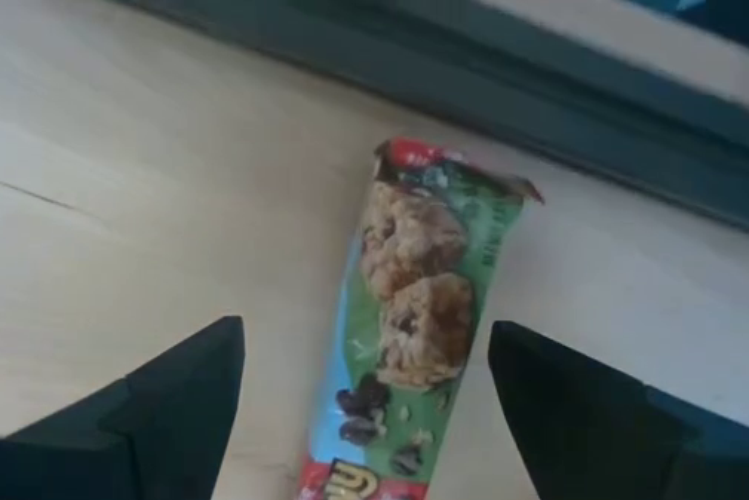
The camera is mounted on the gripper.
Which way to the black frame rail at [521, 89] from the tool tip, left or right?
right
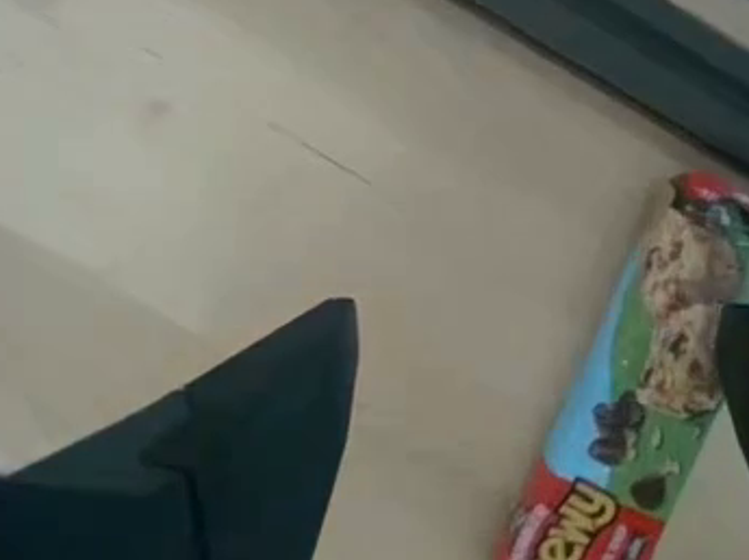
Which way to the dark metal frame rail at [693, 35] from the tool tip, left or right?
right
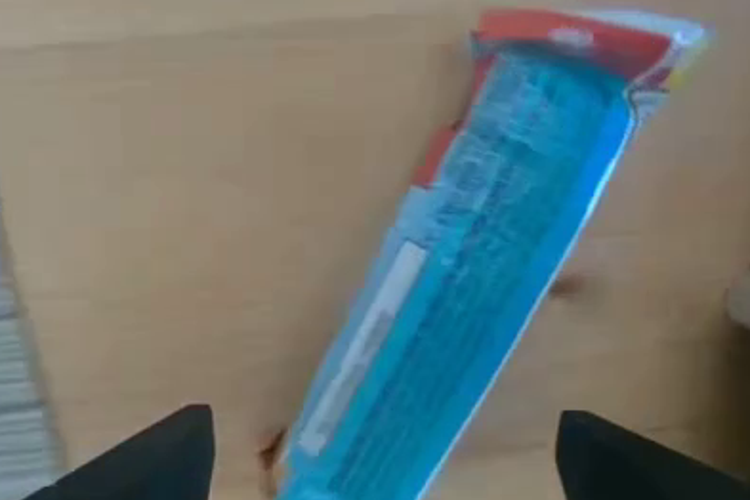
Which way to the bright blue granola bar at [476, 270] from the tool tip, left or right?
right
